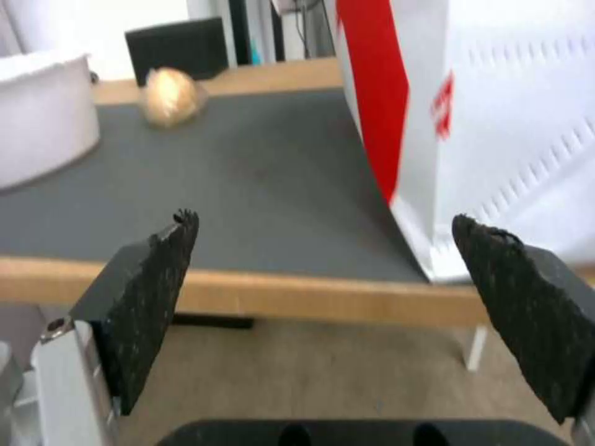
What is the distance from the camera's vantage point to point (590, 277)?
0.182m
